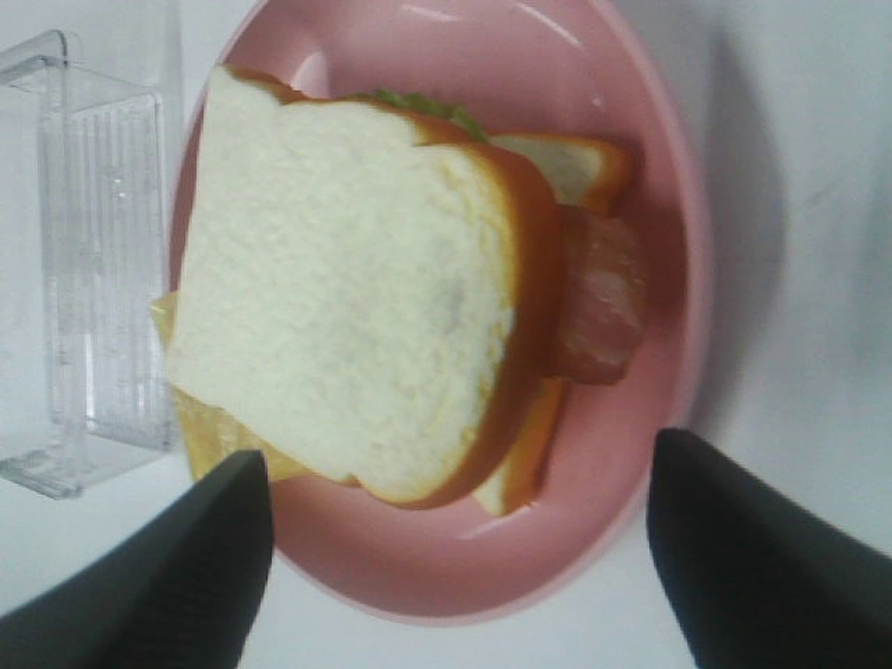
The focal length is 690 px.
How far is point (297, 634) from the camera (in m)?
0.29
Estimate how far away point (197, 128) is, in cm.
25.8
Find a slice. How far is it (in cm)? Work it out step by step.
Pixel: (372, 275)
Endpoints: (320, 472), (404, 111)
Apparent size = √((404 - 320)² + (472 - 111)²) = 371 px
Actual size ≈ 9.6 cm
Distance from the camera = focal length · actual size / apparent size = 690 · 9.6 / 371 = 17.9 cm
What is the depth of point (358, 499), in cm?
25.1
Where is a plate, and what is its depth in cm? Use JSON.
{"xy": [565, 66], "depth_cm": 19.3}
